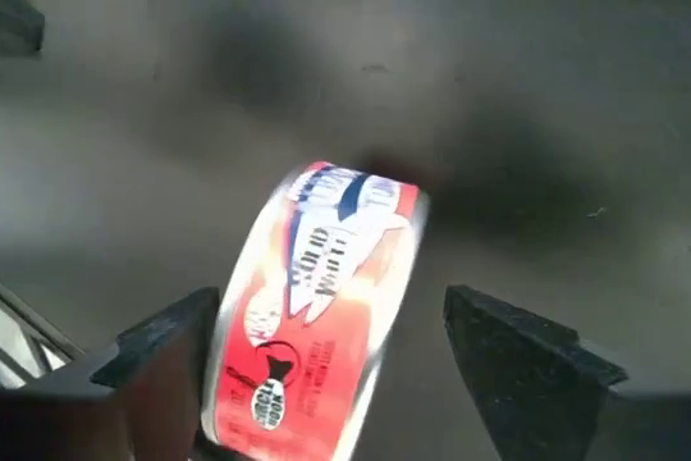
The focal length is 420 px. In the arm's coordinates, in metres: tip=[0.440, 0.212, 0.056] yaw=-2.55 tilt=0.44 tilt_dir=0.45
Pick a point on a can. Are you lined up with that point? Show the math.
Can: pixel (317, 286)
Going straight down, the gripper lands at: (336, 301)
Error right in the picture ≈ 0.001 m
Error up in the picture ≈ 0.012 m
Picture right, in the arm's axes = (cos(yaw), sin(yaw)) = (cos(-2.55), sin(-2.55)) = (-0.830, -0.558)
Picture up, in the arm's axes = (-sin(yaw), cos(yaw)) = (0.558, -0.830)
Move = error right × picture right + error up × picture up = 0.001 × (-0.830, -0.558) + 0.012 × (0.558, -0.830) = (0.006, -0.011) m
Target = tip + move = (0.440, 0.212) + (0.006, -0.011) = (0.446, 0.201) m
Length of the move = √(0.006² + (-0.011)²) = 0.013 m
Lined up (within 0.02 m)? 0.013 < 0.02, so yes
